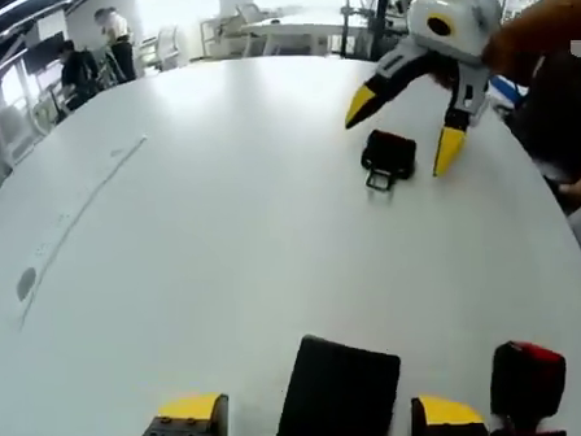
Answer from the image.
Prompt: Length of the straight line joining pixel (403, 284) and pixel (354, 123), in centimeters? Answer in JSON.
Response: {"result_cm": 17.2}

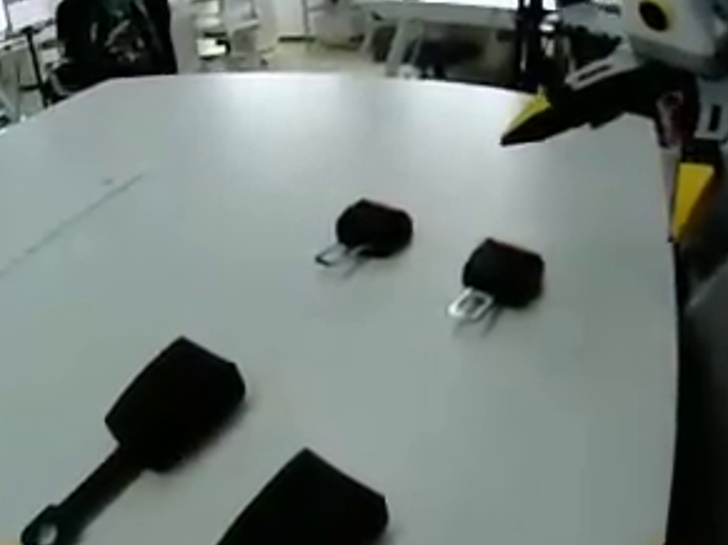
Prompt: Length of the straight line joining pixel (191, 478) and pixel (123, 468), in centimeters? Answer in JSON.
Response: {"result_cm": 4.0}

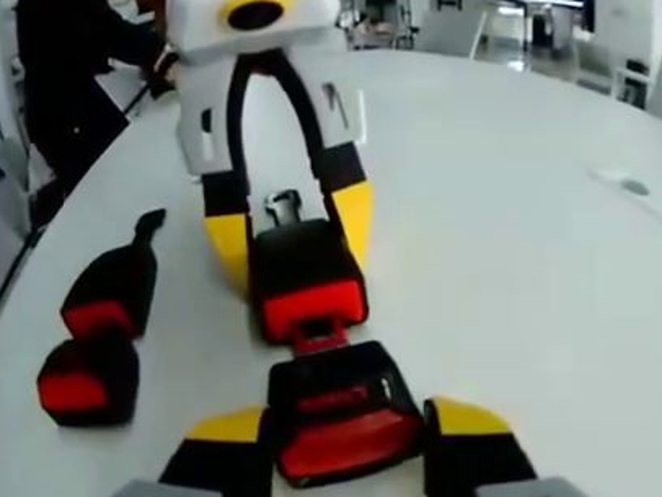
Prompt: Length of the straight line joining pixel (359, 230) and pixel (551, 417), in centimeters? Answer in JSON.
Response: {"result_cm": 13.3}

